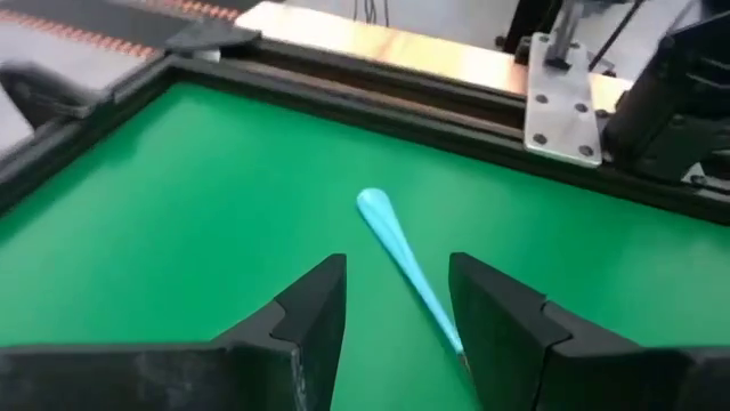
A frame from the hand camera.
(1) find the forward offset of the light blue handle seen at (373, 203) from the fingertips along the gripper's pointing direction
Tell me briefly.
Solution: Approximately 11.6cm.
(2) Where is the light blue handle seen at (373, 203) left-right relative to the gripper fingers, and how far? Tell me briefly.
Solution: Roughly 0.7cm to the left.
